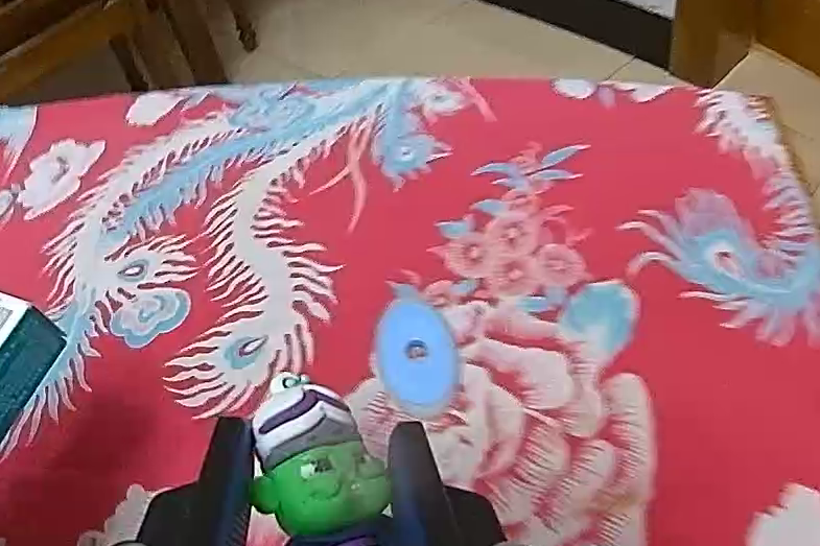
> How far from the camera would you say the red floral tablecloth at pixel (536, 210) is? I need it in inches.
10.7
> What width must the gripper clear to close on the blue disc at pixel (416, 353)? I need it in inches.
1.2
> The blue disc at pixel (416, 353) from the red floral tablecloth at pixel (536, 210), distance? I need it in inches.
3.5
